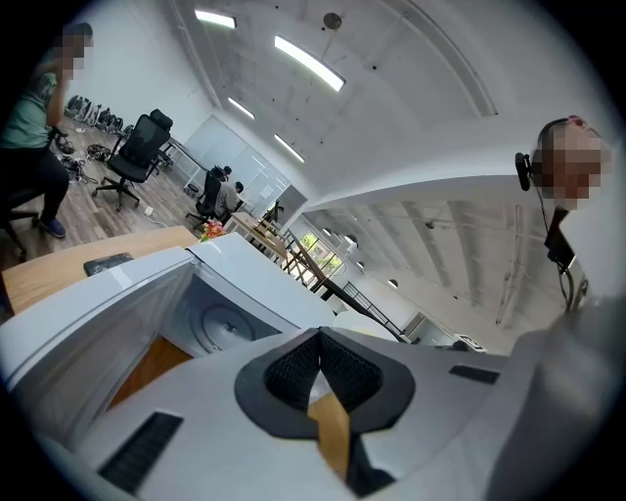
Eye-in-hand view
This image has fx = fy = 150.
depth from camera for pixel (349, 148)
Give it in mm.
=> 3101
depth from camera for pixel (423, 227)
Give it in mm.
=> 3216
depth from camera for pixel (393, 129)
Give it in mm.
=> 1917
depth from camera for pixel (423, 185)
Give it in mm.
=> 1019
depth from camera for pixel (269, 312)
Give it in mm.
=> 248
